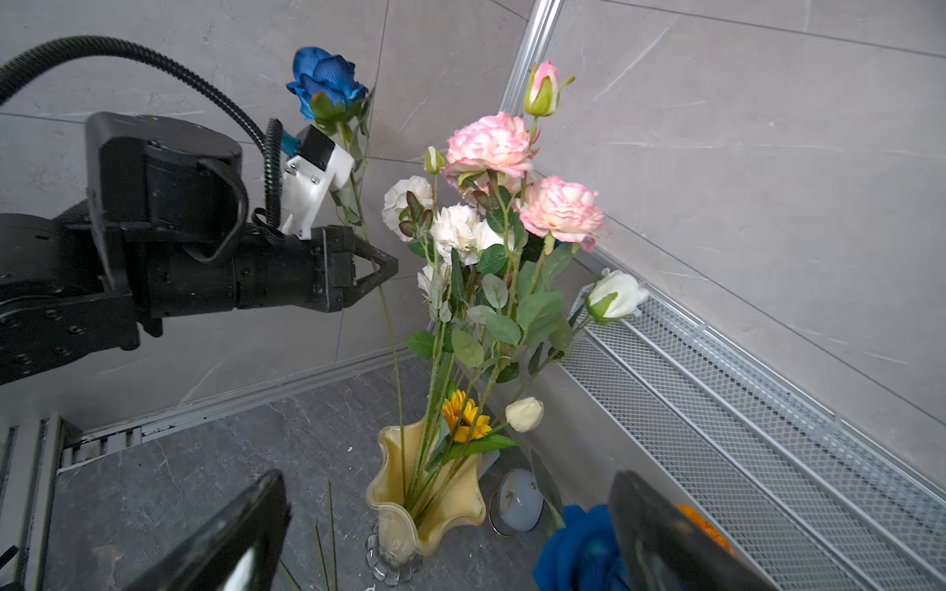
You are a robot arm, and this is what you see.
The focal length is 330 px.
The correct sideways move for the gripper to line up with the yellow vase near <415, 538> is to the left.
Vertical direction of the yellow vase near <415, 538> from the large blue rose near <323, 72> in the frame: down
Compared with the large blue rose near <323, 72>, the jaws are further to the right in the image.
